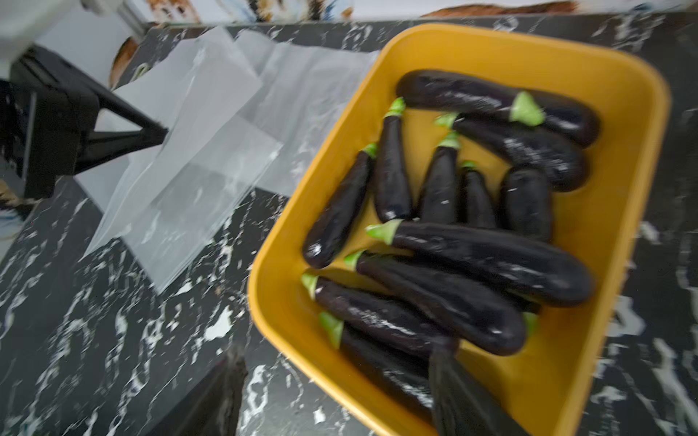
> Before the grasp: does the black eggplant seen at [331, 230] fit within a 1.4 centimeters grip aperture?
no
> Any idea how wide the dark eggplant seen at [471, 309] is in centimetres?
About 3.9 centimeters across.
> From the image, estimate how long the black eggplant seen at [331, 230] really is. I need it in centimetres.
That's around 13.4 centimeters.
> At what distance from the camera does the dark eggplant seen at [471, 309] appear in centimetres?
Approximately 17.6 centimeters.
